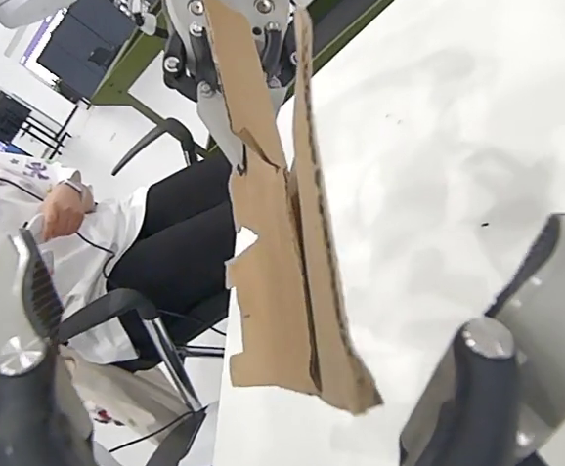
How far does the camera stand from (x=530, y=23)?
1.190 ft

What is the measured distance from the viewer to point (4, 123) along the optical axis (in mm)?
4415

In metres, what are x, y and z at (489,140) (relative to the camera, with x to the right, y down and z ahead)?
(0.156, -0.071, 0.348)

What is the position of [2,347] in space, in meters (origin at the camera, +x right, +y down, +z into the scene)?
(-0.053, 0.022, 0.088)

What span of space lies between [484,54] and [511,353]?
15.02 inches

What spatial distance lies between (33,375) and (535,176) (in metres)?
0.314

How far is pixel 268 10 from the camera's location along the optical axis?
0.267m

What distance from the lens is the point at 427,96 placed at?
42.6 cm

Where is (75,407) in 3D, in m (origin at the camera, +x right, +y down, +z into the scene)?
(-0.036, 0.031, 0.082)

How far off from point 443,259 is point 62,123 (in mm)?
5225

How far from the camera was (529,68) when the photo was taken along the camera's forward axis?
13.60 inches

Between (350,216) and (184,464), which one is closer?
(350,216)

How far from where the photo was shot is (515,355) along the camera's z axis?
0.080 meters

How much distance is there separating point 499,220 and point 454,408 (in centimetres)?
26.7

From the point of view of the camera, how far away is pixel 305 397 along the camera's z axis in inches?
14.78

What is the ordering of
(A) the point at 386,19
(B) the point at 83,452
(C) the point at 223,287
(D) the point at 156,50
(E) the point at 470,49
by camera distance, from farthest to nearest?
(D) the point at 156,50 > (C) the point at 223,287 > (A) the point at 386,19 > (E) the point at 470,49 > (B) the point at 83,452

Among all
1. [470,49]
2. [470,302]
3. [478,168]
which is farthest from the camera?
[470,49]

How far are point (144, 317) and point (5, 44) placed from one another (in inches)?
202.52

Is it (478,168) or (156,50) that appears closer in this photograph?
(478,168)

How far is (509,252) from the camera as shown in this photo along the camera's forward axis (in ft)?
0.970

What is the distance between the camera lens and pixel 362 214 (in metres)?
0.423

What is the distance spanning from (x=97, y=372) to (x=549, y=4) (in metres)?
0.937

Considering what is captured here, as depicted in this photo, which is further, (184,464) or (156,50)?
(156,50)
